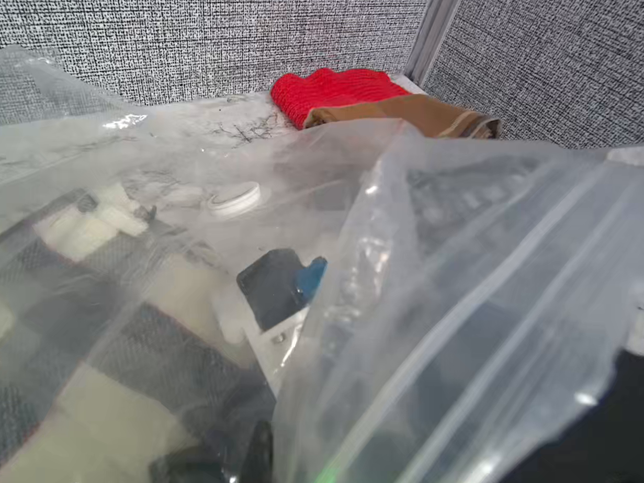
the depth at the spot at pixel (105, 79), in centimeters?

42.5

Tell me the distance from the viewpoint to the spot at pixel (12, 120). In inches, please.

14.7

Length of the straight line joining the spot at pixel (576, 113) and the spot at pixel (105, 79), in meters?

0.673

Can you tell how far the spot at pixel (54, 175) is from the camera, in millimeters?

336

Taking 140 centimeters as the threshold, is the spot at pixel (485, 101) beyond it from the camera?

No

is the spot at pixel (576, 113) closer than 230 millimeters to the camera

No

